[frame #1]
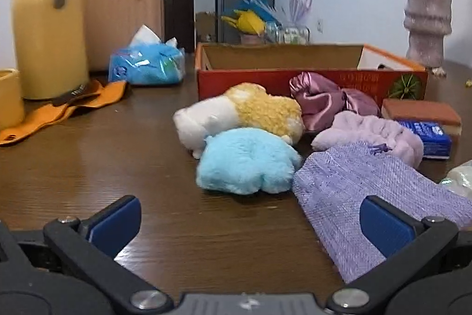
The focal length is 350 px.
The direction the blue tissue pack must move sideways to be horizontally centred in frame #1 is left.
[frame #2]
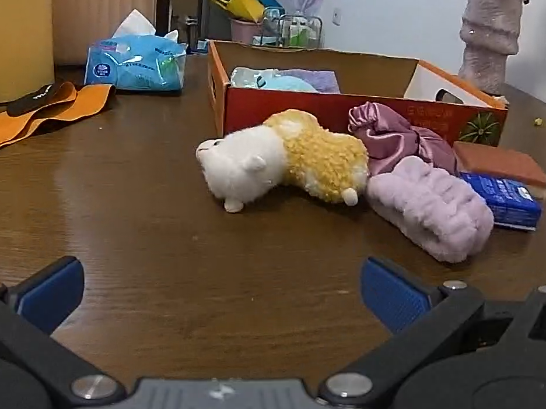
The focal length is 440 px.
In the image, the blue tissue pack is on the left.
